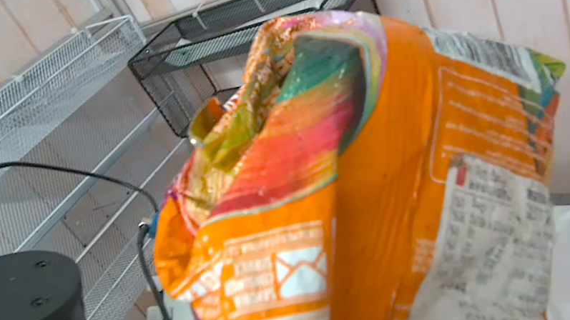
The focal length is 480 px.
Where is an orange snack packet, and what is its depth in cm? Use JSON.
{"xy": [352, 234], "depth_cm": 8.7}
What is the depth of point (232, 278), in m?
0.078
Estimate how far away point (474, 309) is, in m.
0.090
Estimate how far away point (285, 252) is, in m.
0.075
